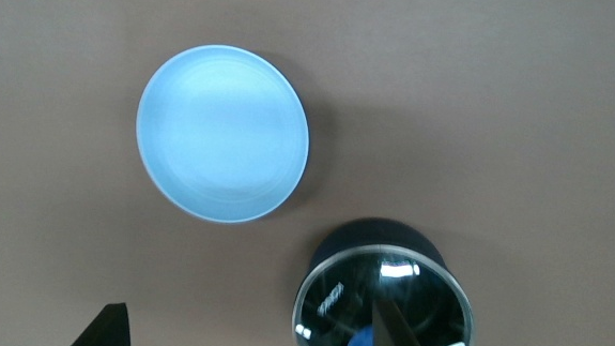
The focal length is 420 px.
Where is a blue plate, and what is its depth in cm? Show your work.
Pixel: (223, 132)
Edges: (158, 70), (285, 197)
Apparent span = √((285 - 158)² + (197 - 70)²) = 180 px
Actual span ≈ 19.8 cm
Depth = focal length · actual span / apparent span = 420 · 19.8 / 180 = 46.2 cm
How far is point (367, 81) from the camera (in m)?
0.44
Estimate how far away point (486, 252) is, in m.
0.45
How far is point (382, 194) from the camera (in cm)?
46.2
